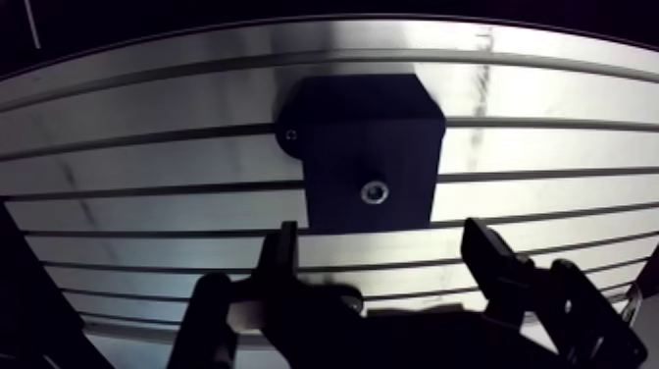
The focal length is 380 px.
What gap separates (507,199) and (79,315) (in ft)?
1.778

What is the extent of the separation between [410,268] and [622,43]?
284mm

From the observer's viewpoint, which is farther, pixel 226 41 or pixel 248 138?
pixel 248 138

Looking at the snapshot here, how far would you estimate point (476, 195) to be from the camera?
29.7 cm

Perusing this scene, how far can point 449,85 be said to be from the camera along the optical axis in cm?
24.1

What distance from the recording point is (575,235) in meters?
0.328

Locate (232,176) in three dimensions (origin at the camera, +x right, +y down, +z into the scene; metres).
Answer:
(-0.064, -0.009, 0.288)

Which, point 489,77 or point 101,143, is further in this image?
point 101,143

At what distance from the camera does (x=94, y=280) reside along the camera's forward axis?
1.240ft

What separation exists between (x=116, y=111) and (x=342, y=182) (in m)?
0.181

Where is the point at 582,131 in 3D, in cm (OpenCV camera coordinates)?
(22.4, -4.8, 25.6)

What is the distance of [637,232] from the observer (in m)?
0.328

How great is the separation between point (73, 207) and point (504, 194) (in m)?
0.400

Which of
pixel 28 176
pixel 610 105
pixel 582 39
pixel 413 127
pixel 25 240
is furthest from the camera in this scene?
pixel 25 240

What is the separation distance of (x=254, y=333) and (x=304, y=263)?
145mm

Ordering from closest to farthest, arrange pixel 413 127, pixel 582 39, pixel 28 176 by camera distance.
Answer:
pixel 413 127 < pixel 582 39 < pixel 28 176

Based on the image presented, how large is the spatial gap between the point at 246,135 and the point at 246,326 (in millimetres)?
167

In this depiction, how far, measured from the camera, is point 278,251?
141 millimetres

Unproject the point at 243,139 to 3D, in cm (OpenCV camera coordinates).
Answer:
(-5.2, -3.5, 26.9)

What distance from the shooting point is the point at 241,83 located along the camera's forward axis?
24.3 centimetres

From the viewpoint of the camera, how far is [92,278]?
375 mm

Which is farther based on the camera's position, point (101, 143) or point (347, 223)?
point (101, 143)

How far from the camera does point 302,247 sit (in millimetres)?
335
